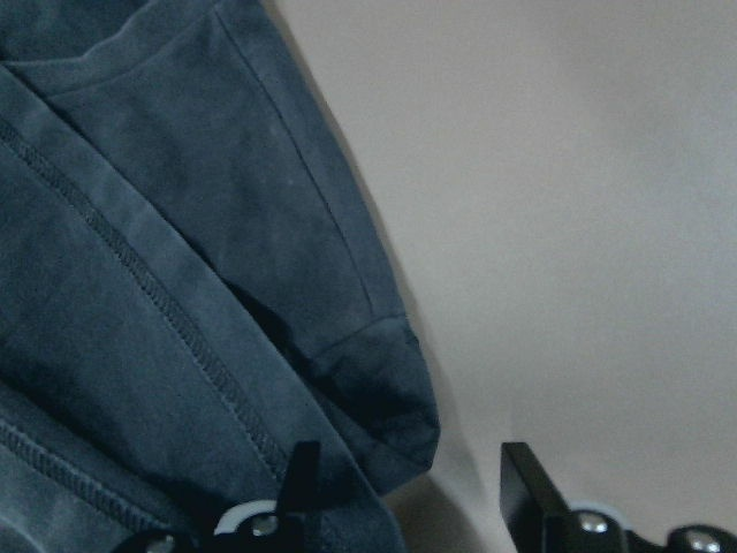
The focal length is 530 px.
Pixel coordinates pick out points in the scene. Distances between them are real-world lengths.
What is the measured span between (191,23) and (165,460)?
161 millimetres

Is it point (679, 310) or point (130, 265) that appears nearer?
point (679, 310)

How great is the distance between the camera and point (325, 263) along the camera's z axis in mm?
182

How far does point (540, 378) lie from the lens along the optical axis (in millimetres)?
167

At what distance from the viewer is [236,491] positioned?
165 millimetres

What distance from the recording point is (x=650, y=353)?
0.164 m

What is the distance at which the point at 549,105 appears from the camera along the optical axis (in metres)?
0.188

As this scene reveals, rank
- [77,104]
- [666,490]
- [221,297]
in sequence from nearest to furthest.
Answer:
[666,490]
[221,297]
[77,104]

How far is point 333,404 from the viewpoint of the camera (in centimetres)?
17.0

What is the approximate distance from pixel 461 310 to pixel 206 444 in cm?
9.2

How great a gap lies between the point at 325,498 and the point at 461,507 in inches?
1.64

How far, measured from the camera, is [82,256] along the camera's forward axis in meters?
0.191

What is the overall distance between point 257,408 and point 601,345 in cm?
11.0

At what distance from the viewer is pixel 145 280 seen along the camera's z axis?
0.184 metres

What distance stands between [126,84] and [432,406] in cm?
16.7

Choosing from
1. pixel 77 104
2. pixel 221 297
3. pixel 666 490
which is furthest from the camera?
pixel 77 104

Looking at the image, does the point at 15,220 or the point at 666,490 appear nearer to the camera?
the point at 666,490

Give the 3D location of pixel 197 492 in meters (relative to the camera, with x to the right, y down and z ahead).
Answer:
(-0.054, 0.068, 0.167)

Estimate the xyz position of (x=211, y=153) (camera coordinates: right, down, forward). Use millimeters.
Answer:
(-59, -45, 197)

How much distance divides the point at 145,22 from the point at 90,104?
1.52 inches

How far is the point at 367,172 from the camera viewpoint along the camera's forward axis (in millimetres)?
192

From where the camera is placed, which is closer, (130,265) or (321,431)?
(321,431)

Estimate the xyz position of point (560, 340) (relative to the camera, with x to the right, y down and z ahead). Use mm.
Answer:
(60, 21, 169)
